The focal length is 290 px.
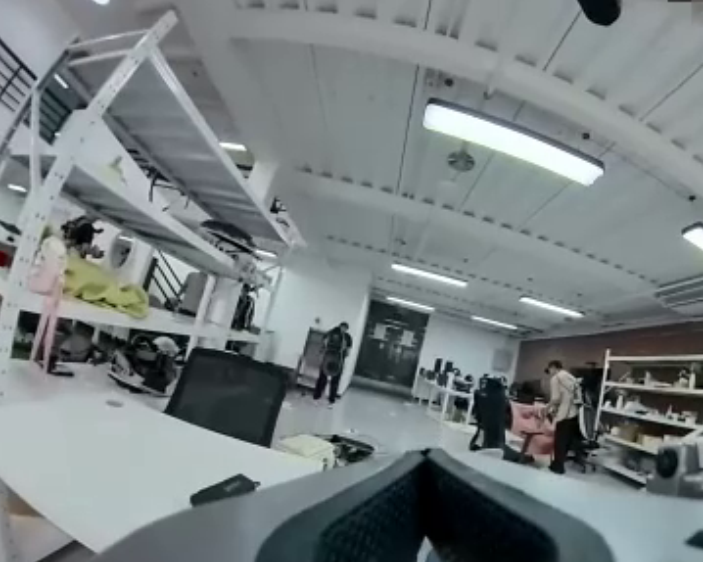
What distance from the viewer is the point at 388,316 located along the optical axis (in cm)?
541.5

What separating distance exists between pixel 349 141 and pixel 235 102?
1.032 metres

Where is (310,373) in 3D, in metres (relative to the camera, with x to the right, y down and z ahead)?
(-0.795, 1.691, 5.406)

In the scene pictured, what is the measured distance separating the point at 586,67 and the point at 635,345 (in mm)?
4330

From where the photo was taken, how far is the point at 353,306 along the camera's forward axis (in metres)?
5.577

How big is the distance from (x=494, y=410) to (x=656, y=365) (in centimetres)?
296.0

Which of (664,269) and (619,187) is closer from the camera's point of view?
(619,187)

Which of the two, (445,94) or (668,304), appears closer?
(445,94)

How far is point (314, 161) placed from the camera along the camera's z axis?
10.481 ft

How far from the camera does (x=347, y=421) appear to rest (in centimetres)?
406.0

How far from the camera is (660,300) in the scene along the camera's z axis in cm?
259.6

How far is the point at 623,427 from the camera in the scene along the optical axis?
273.5 centimetres

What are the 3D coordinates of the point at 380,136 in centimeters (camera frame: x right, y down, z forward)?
(22.0, -126.5, 246.7)

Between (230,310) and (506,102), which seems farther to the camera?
(230,310)

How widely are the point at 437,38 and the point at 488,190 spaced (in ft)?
5.248

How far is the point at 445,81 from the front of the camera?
169.7 centimetres

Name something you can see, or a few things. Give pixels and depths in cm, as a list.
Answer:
- case [226,488]: 50.5 cm

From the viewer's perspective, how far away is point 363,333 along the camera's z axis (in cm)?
544.5
